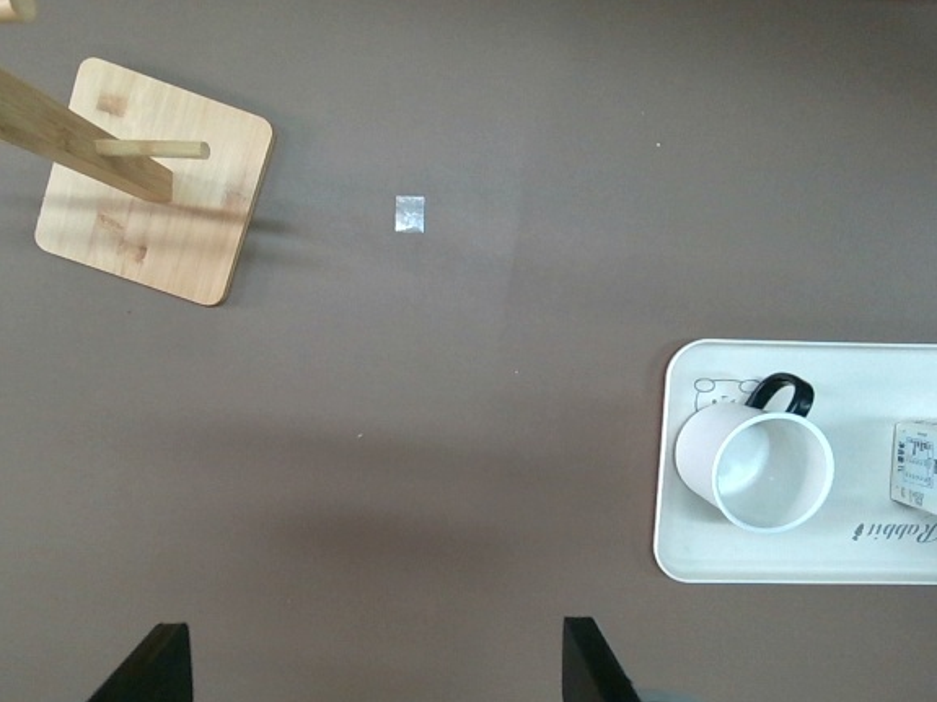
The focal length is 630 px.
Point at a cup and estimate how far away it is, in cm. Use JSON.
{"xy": [761, 463], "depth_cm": 55.9}
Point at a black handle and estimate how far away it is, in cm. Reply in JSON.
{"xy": [776, 381], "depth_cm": 52.2}
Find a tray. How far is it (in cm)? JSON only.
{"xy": [869, 539], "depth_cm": 57.1}
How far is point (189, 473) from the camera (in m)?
0.548
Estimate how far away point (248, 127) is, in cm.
50.6
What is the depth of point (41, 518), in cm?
54.9
